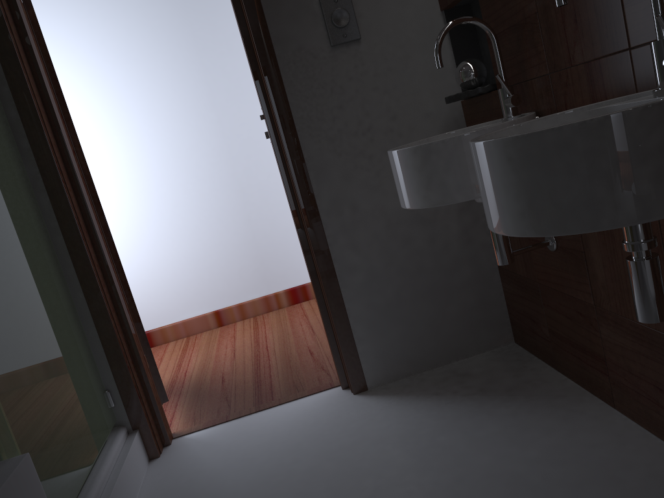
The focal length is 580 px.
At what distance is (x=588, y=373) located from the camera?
173cm

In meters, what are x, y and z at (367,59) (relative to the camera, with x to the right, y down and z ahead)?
(0.12, -0.66, 2.02)

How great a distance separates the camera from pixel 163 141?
3473 mm

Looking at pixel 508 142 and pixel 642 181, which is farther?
pixel 508 142

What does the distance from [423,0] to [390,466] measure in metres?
1.55

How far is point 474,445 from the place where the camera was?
1649 millimetres

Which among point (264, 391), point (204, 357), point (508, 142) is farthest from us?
point (204, 357)

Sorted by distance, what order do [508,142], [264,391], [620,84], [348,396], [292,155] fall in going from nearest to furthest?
1. [508,142]
2. [620,84]
3. [292,155]
4. [348,396]
5. [264,391]

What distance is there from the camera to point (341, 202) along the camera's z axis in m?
2.08

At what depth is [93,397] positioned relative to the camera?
191 centimetres

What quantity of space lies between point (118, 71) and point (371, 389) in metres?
2.43

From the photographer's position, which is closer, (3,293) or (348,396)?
(3,293)

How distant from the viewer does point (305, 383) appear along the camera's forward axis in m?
2.41

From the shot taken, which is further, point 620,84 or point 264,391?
point 264,391

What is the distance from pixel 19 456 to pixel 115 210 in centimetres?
240

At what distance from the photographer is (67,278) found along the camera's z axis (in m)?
1.98

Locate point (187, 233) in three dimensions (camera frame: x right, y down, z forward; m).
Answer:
(-0.90, -0.10, 3.57)

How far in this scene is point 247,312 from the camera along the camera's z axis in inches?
144

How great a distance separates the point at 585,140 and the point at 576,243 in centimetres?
82

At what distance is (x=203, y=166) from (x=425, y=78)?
1850 mm

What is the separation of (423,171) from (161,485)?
1.34 meters

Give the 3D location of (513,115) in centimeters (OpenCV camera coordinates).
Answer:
(51, -37, 162)

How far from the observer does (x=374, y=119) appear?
6.73 ft
